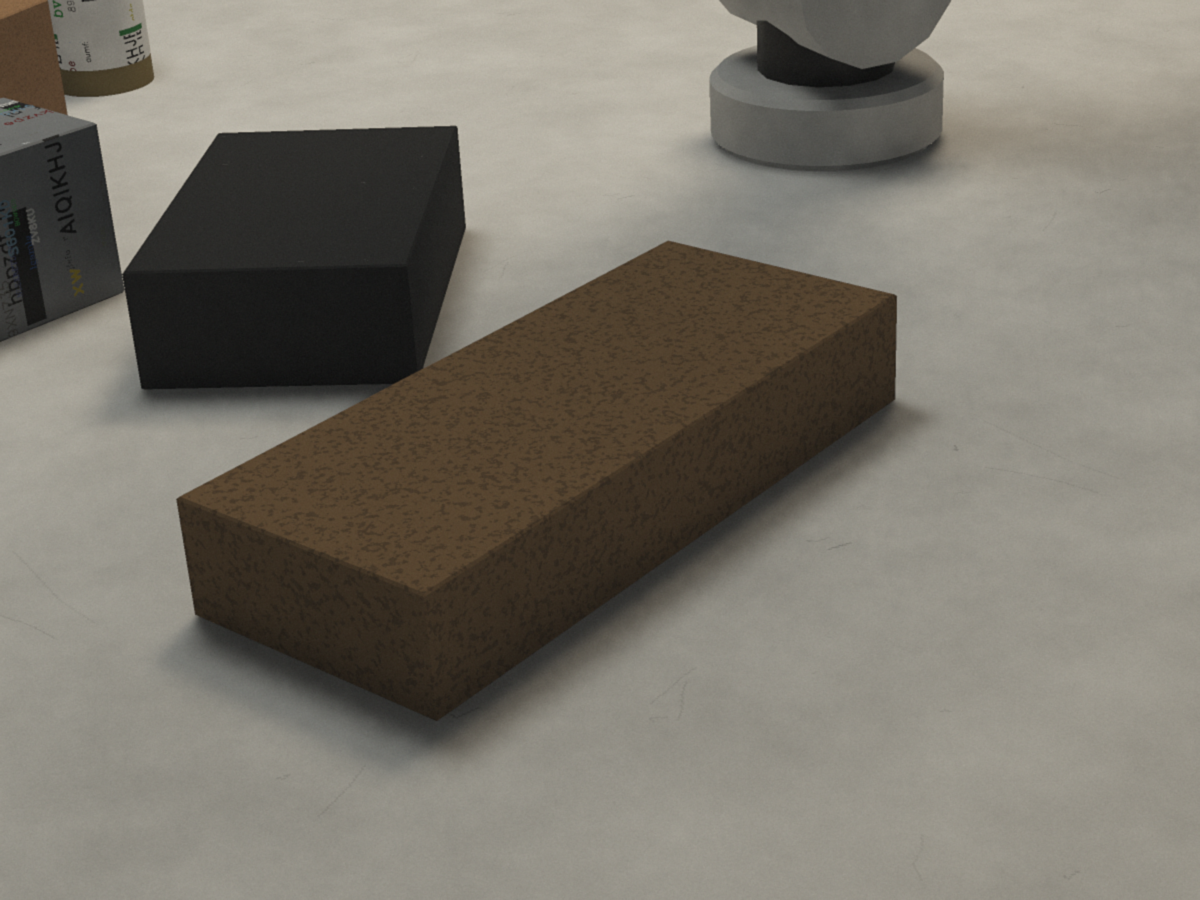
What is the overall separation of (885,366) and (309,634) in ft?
0.809

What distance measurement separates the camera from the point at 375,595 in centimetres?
57.6

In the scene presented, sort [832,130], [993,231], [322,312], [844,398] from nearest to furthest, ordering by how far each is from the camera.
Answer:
[844,398], [322,312], [993,231], [832,130]

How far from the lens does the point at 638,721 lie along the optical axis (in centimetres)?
57.7

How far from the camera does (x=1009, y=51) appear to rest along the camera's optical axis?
113.5cm

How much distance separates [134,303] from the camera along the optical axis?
77.5 centimetres

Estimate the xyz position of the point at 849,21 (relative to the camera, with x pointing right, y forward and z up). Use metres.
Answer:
(0.115, 0.947, 0.198)

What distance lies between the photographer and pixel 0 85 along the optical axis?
969mm

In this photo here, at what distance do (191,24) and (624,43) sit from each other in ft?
0.926

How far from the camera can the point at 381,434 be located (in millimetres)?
651

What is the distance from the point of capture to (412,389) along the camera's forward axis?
0.680m

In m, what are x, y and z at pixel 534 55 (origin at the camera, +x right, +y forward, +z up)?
(-0.038, 1.174, 0.226)

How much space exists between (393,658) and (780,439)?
0.175 metres

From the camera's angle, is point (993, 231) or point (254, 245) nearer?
point (254, 245)

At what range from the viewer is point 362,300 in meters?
0.770

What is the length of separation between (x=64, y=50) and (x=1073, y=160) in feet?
1.812

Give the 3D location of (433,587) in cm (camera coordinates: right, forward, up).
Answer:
(-4.6, 56.5, -3.8)

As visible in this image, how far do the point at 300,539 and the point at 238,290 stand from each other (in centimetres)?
20.3

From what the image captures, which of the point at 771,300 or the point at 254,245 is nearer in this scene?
the point at 771,300

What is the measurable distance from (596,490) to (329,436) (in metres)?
0.094

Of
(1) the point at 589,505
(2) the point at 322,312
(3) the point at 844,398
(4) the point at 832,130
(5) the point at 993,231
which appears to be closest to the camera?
(1) the point at 589,505

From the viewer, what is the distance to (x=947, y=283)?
84.7 cm
